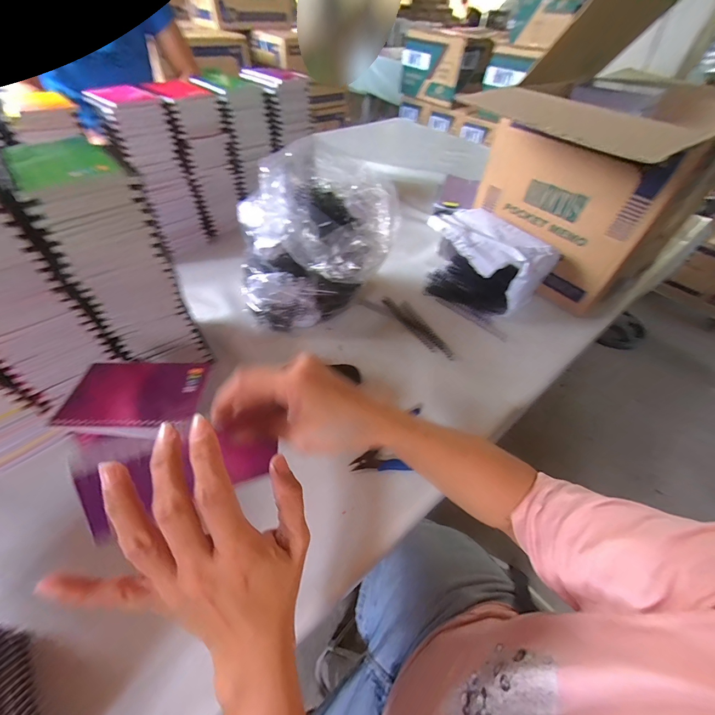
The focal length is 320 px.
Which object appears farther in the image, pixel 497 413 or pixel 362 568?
pixel 497 413

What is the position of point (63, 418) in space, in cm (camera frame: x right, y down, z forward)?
(-27.9, 5.8, 30.3)

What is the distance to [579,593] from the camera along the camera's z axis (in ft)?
0.791

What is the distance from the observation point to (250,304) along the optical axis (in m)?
0.541

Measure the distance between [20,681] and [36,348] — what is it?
29.1 cm

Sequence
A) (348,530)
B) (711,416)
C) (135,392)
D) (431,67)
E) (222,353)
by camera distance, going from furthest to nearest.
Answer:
(431,67) > (711,416) > (222,353) > (348,530) > (135,392)

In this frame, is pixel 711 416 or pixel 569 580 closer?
pixel 569 580

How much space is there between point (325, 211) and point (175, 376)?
0.945 ft

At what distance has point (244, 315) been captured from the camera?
1.827ft

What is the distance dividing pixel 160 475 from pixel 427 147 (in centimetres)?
140.7

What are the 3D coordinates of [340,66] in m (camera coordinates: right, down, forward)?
(-0.088, -1.481, 1.624)

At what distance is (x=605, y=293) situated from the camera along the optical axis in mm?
556

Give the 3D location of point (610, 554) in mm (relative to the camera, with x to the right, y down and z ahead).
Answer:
(172, 133, 217)

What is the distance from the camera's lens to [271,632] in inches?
7.49

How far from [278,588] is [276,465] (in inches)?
2.78

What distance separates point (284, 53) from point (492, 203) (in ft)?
4.661

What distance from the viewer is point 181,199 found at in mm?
644

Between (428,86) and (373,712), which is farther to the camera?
(428,86)

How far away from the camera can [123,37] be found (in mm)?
759

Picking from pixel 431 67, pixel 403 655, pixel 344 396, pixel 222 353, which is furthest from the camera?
pixel 431 67

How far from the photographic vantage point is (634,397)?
140.2 centimetres

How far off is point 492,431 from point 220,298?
0.516 metres

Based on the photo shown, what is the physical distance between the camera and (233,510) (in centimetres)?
17.8
